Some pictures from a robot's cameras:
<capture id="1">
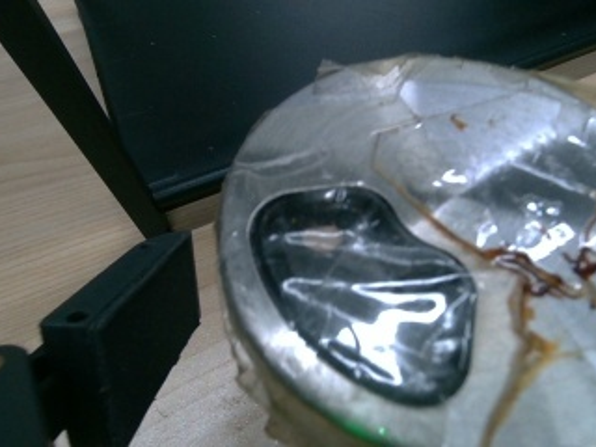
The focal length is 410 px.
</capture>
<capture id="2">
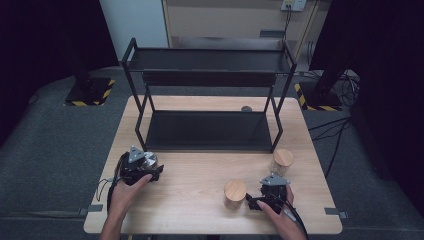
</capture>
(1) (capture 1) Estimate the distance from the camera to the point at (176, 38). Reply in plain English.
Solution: Somewhere near 23.0 centimetres.
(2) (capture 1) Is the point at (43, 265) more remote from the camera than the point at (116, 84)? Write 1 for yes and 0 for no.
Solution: 0
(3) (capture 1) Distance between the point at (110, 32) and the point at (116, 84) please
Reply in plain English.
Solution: About 4.9 centimetres, straight-line.
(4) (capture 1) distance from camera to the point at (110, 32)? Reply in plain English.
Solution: Looks like 23.6 centimetres.
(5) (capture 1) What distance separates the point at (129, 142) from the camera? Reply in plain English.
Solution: The camera is 18.6 centimetres from the point at (129, 142).
